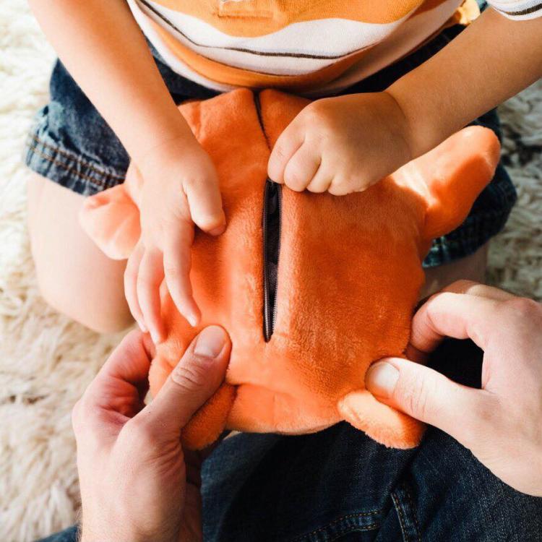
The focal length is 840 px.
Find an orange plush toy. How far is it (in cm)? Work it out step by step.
Pixel: (300, 272)
Edge pixels: (194, 445), (471, 127)
Size in the image = sqrt((471 - 194)^2 + (445 - 127)^2) = 422 px
Actual size: about 22.0 cm
Distance from the camera = focal length * actual size / size in the image = 840 * 22.0 / 422 = 43.8 cm
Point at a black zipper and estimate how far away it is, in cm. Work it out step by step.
Pixel: (271, 242)
Edge pixels: (258, 95), (269, 340)
Size in the image = sqrt((269 - 258)^2 + (340 - 95)^2) = 245 px
Actual size: about 12.7 cm
Distance from the camera = focal length * actual size / size in the image = 840 * 12.7 / 245 = 43.5 cm
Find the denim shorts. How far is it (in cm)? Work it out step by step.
Pixel: (108, 162)
Edge pixels: (32, 129), (509, 180)
Size in the image = sqrt((509 - 32)^2 + (180 - 129)^2) = 480 px
Actual size: about 34.6 cm
Distance from the camera = focal length * actual size / size in the image = 840 * 34.6 / 480 = 60.5 cm
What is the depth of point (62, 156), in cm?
60.8
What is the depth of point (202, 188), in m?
0.44
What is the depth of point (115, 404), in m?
0.51
